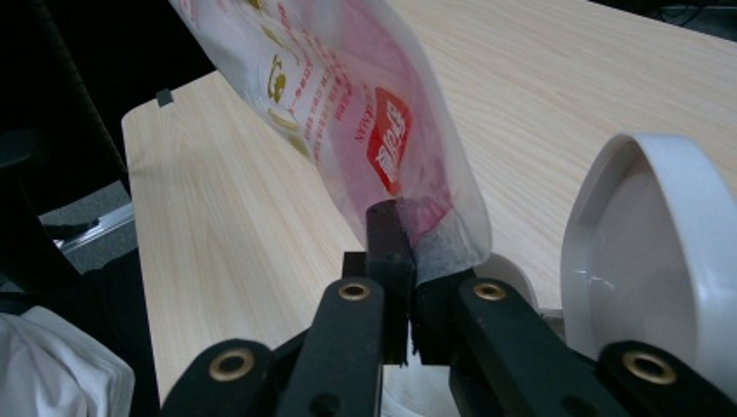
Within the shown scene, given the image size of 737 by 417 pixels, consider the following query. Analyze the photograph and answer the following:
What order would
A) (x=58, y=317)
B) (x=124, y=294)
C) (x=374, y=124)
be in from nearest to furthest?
(x=374, y=124) → (x=58, y=317) → (x=124, y=294)

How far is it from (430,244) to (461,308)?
1.9 centimetres

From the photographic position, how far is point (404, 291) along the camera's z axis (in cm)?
8.2

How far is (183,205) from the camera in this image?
38.2 cm

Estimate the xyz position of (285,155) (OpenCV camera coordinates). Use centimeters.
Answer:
(-8.6, -5.6, 39.9)

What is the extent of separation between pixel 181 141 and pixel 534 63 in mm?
422

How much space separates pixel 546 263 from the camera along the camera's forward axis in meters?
0.265

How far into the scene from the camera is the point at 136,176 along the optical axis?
1.423ft

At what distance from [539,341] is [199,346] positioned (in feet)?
0.913

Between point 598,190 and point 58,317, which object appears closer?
point 598,190

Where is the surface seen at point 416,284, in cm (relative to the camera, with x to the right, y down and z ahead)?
(1.1, 1.7, 8.5)

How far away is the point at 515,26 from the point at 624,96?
0.177m

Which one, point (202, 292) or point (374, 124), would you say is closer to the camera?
point (374, 124)

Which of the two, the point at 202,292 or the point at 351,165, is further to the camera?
the point at 202,292

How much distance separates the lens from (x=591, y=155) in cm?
31.8

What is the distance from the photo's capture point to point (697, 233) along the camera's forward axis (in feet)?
0.231

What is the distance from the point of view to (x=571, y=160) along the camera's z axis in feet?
1.047

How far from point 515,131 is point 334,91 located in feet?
0.904

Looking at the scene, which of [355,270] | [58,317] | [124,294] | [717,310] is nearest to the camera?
[717,310]

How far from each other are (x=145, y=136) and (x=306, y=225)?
0.982 ft

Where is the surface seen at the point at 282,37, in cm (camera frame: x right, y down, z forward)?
(-2.9, -5.9, 13.0)

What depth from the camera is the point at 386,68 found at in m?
0.094

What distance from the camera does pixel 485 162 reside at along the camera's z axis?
33.7 centimetres
